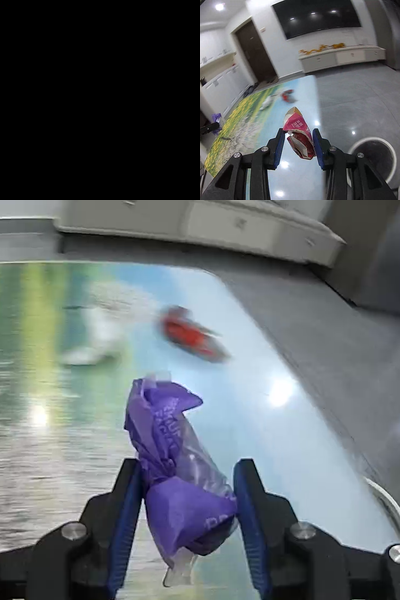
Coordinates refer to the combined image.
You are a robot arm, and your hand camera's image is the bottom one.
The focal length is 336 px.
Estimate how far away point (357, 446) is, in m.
1.063
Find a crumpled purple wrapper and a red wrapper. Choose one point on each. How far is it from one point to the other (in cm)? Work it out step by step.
Crumpled purple wrapper: pixel (178, 477), depth: about 10.7 cm
Red wrapper: pixel (192, 335), depth: about 36.7 cm
Gap in the image plane: about 8.2 cm
Depth gap = 36.7 - 10.7 = 26.0 cm
Total distance = sqrt(gap in the image plane^2 + depth gap^2) = sqrt(8.2^2 + 26.0^2) = 27.3 cm
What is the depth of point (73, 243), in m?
1.593
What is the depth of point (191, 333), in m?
0.368
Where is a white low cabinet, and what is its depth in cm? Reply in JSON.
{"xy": [194, 215], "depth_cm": 161.0}
